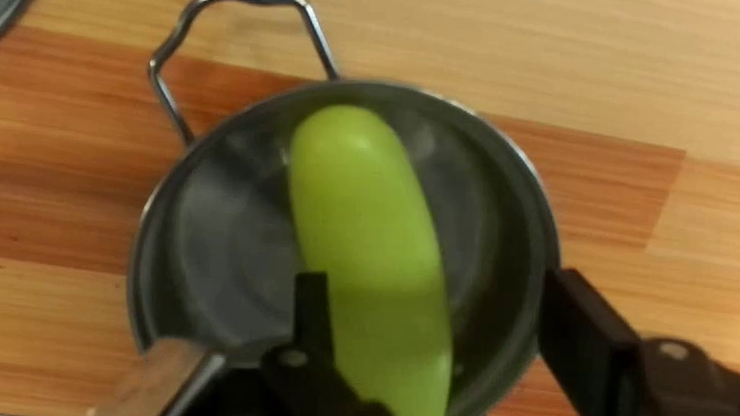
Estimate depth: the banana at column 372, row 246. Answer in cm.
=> 15.9 centimetres
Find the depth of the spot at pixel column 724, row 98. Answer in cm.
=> 19.5 centimetres
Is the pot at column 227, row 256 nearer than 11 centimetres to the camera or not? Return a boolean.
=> false
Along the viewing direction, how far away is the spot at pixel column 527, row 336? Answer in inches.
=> 7.3 inches
